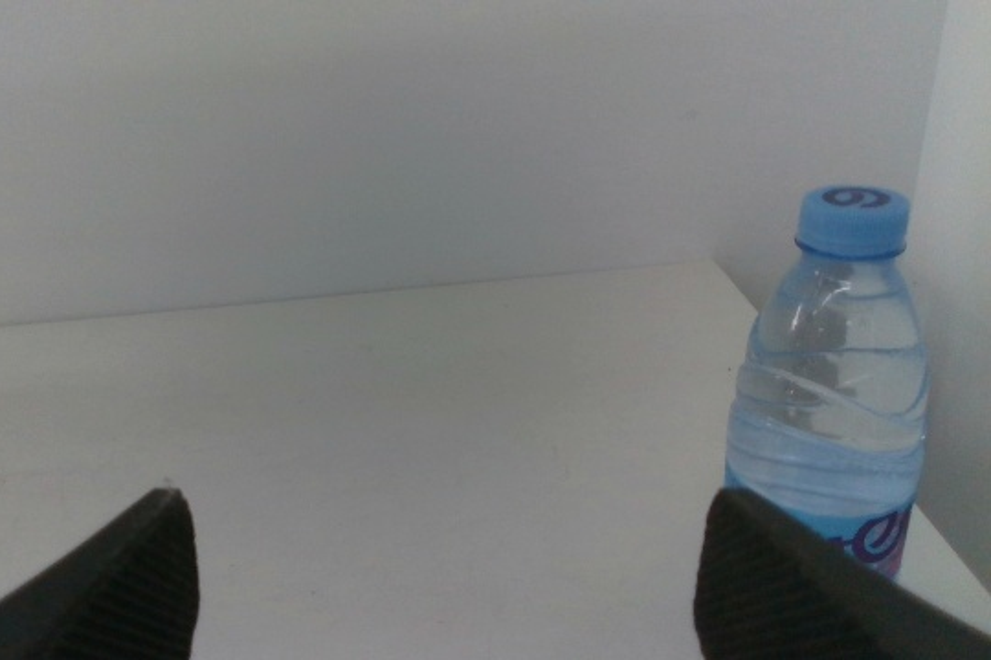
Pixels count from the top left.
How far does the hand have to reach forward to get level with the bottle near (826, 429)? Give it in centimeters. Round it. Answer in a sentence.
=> Ignoring sideways offset, the bottle near (826, 429) is ahead of the fingertips along the gripper's axis by 14 cm.
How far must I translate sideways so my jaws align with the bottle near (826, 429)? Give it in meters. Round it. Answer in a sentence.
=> The horizontal offset in the image from the tool tip to the bottle near (826, 429) is 0.13 m right.
